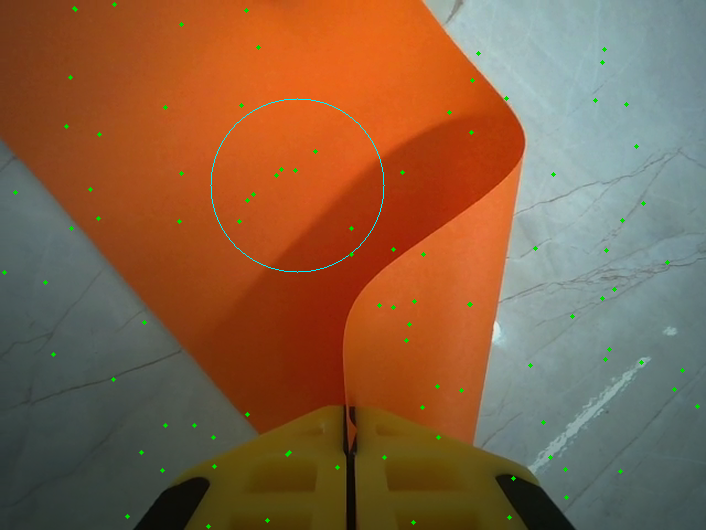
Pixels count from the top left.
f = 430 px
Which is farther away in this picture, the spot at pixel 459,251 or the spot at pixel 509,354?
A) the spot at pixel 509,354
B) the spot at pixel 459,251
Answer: A) the spot at pixel 509,354
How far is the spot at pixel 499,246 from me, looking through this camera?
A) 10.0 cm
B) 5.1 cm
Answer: A) 10.0 cm
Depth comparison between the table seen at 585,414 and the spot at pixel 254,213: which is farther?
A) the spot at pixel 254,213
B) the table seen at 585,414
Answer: B) the table seen at 585,414
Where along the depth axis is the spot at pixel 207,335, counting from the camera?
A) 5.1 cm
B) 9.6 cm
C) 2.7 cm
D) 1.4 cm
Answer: B) 9.6 cm
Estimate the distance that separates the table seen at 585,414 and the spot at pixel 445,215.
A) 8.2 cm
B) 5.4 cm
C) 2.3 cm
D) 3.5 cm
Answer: A) 8.2 cm
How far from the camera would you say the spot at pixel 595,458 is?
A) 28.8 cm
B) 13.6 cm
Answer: B) 13.6 cm
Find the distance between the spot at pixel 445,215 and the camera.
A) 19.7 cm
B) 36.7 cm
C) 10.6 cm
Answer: C) 10.6 cm
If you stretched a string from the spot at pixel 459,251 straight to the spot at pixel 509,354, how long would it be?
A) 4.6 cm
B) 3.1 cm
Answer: A) 4.6 cm
